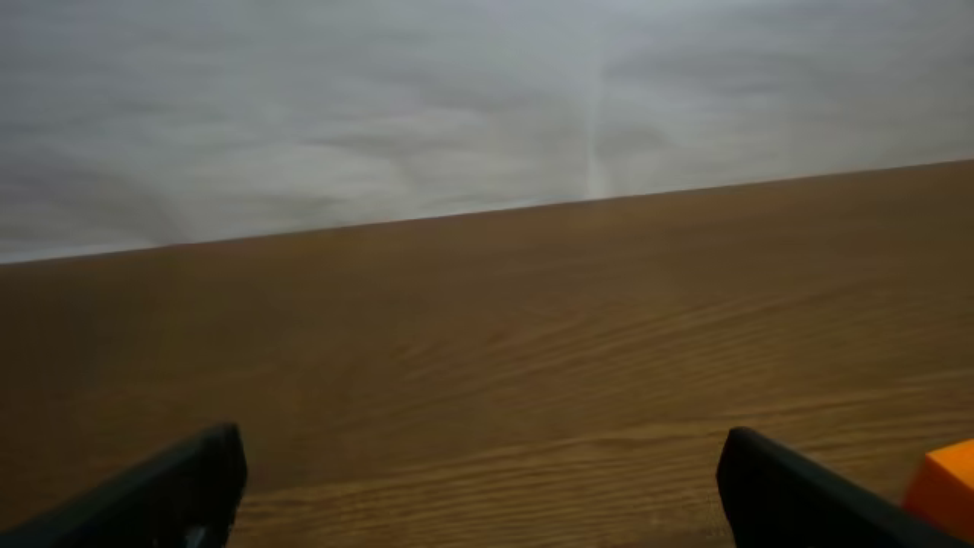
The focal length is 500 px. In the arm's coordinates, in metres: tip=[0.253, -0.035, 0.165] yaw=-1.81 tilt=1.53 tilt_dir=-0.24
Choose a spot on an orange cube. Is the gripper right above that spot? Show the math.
Orange cube: pixel (942, 486)
Where the gripper would land: below the picture
Gap right in the picture: about 0.188 m
Gap up in the picture: about 0.085 m
Picture right, in the arm's axes = (cos(yaw), sin(yaw)) = (cos(-1.81), sin(-1.81)) = (-0.237, -0.972)
Picture up, in the arm's axes = (-sin(yaw), cos(yaw)) = (0.972, -0.237)
Move = gap right * picture right + gap up * picture up = 0.188 * (-0.237, -0.972) + 0.085 * (0.972, -0.237) = (0.038, -0.203) m
Target = tip + move = (0.253, -0.035) + (0.038, -0.203) = (0.291, -0.238) m
Length of the move = sqrt(0.038^2 + (-0.203)^2) = 0.207 m
Lined up (within 0.02 m)? 0.207 >= 0.02, so no
